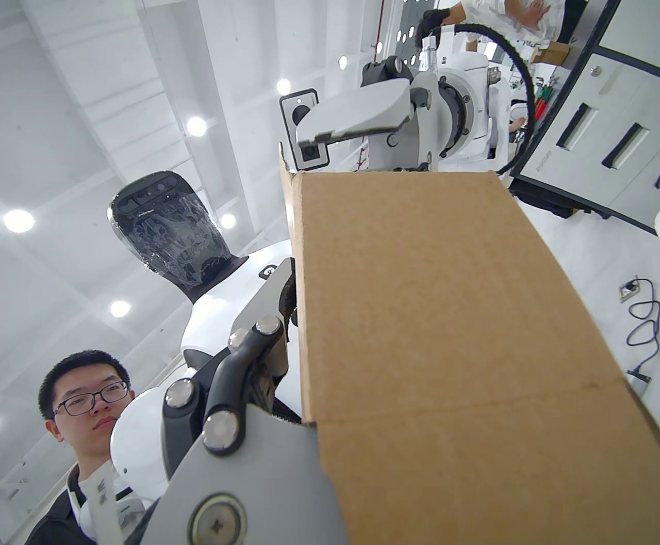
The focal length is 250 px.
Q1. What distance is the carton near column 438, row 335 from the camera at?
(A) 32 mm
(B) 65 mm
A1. (B) 65 mm

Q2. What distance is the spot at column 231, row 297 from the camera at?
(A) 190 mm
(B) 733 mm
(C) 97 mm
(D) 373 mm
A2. (D) 373 mm

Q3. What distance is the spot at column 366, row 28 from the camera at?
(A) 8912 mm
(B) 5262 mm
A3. (B) 5262 mm

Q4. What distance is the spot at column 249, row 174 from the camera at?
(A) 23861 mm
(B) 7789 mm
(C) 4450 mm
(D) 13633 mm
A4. (C) 4450 mm

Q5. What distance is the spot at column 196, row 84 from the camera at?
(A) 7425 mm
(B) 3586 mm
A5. (B) 3586 mm

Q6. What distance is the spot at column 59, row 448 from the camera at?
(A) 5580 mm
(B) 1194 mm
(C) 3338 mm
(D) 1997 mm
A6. (C) 3338 mm

